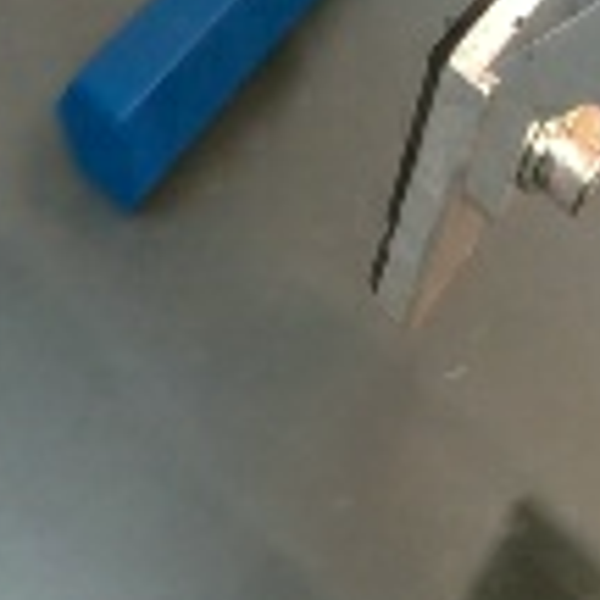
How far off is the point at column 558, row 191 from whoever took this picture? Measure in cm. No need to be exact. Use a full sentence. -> The point at column 558, row 191 has a depth from the camera of 12 cm.
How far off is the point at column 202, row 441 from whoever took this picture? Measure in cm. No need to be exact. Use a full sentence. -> The point at column 202, row 441 has a depth from the camera of 14 cm.
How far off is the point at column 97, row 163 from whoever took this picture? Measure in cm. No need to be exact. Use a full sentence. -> The point at column 97, row 163 has a depth from the camera of 15 cm.
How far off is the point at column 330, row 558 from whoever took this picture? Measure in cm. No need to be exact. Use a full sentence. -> The point at column 330, row 558 has a depth from the camera of 14 cm.
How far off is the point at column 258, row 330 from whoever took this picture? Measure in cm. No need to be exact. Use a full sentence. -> The point at column 258, row 330 has a depth from the camera of 15 cm.
